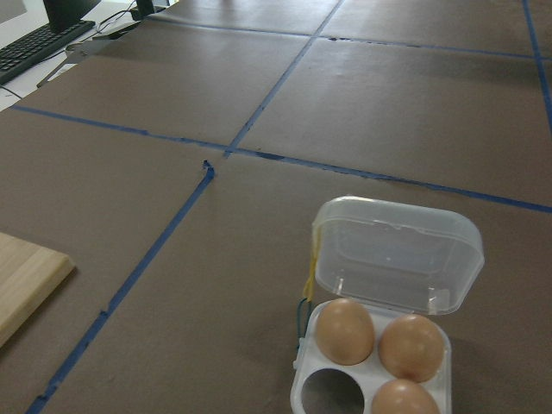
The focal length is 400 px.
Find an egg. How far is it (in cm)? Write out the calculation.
Position in the image: (346, 336)
Edge pixels: (345, 298), (345, 365)
Apparent size = 365 - 298 = 67 px
True size: about 4.4 cm
Distance = focal length * true size / apparent size = 400 * 4.4 / 67 = 26.3 cm
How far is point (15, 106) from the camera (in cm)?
66.3
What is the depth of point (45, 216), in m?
0.461
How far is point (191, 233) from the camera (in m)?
0.429
